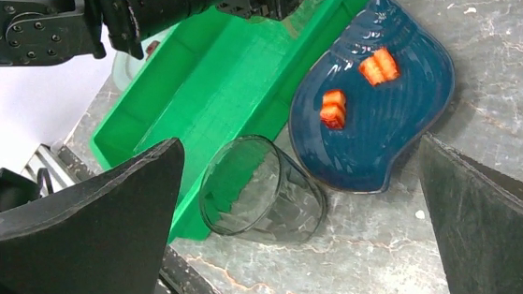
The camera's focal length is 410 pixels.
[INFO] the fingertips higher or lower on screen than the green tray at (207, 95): lower
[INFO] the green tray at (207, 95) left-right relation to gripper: left
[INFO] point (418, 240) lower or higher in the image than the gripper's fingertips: lower
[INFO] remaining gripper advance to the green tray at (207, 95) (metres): 0.271
